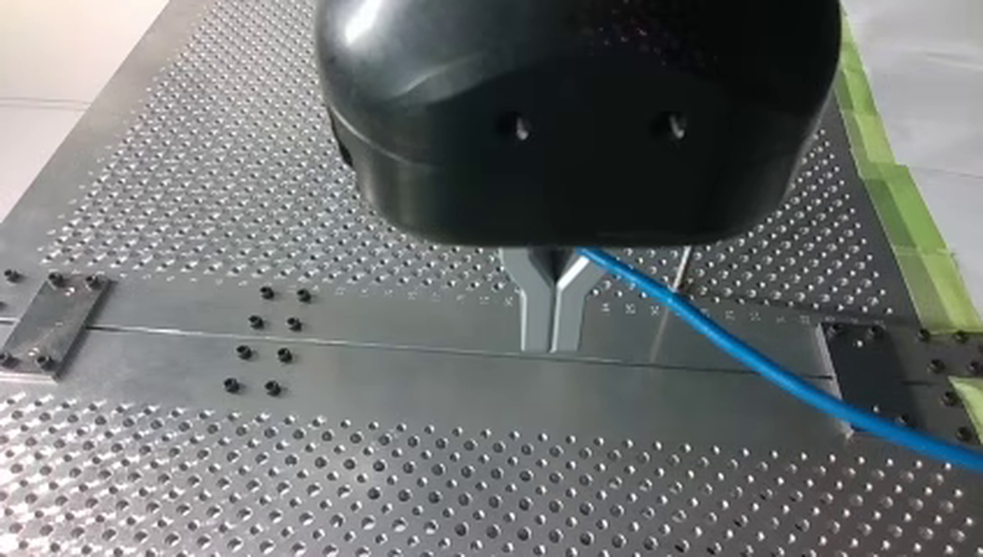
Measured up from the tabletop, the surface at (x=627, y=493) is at 0.000 m.
